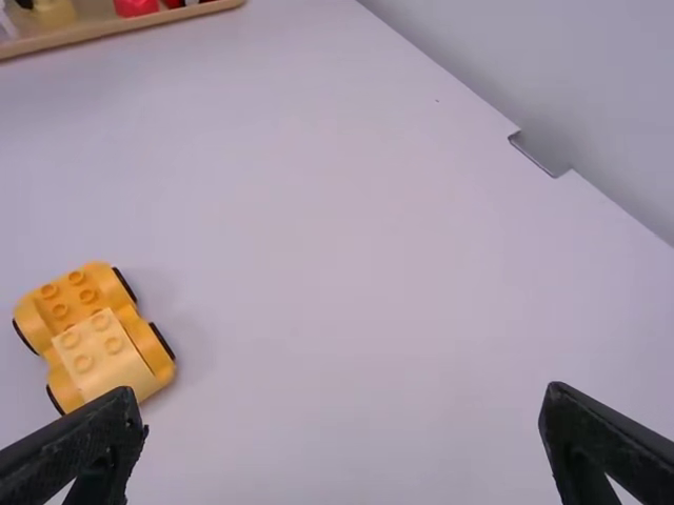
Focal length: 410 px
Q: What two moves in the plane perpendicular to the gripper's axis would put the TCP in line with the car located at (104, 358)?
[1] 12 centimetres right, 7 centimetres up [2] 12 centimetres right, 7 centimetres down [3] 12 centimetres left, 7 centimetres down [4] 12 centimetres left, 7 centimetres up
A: 3
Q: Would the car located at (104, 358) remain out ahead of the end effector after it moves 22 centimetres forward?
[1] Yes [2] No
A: 2
